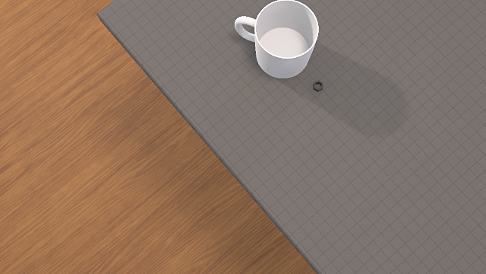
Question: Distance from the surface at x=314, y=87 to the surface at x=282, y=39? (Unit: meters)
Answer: About 0.083 meters

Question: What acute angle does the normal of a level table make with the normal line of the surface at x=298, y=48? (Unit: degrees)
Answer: About 0°

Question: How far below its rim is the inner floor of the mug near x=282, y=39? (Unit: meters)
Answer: About 0.074 meters

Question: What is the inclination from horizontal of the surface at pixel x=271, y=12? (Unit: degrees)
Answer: About 88°

